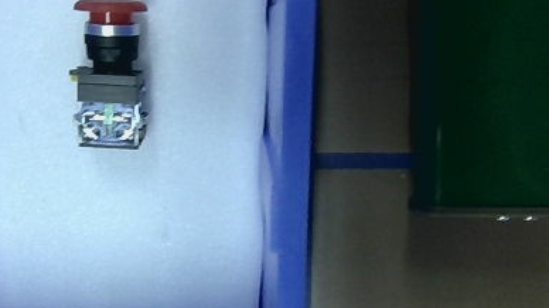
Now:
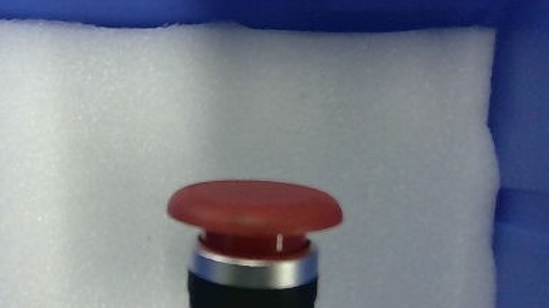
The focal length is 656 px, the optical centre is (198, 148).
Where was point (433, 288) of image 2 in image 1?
[230, 44]
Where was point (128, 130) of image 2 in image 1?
out of view
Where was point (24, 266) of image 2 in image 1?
out of view
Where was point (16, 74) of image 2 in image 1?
out of view
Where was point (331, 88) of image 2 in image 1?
out of view
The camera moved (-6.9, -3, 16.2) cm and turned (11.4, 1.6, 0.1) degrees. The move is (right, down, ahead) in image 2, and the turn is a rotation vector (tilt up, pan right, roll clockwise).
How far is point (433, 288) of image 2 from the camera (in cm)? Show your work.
In image 1: (230, 44)
Lens distortion: small
Without the rotation = (230, 44) rotated by (-11.4, -1.6, -0.1) degrees = (211, 175)
Parallax in x = 211 - 433 = -222 px
Pixels from centre = 211 - 198 = 13 px
Depth = (focal length * move right - pixels from centre * move ahead) / parallax = (656 * (-6.9) - 13 * 16.2) / (-222) = (-4526.4 - 210.6) / (-222) = -4737 / (-222) = 21.3 cm
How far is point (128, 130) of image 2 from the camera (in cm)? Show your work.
In image 1: out of view, so can't triangulate
Depth: about 21.4 cm
